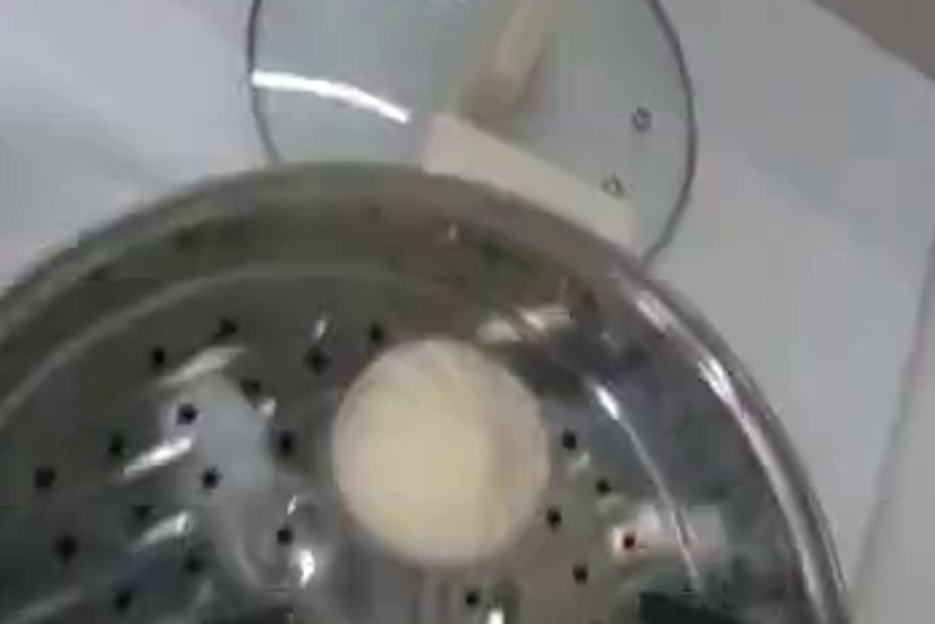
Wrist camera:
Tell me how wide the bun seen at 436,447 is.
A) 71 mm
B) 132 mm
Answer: A
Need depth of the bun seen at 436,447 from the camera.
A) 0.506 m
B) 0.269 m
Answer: B
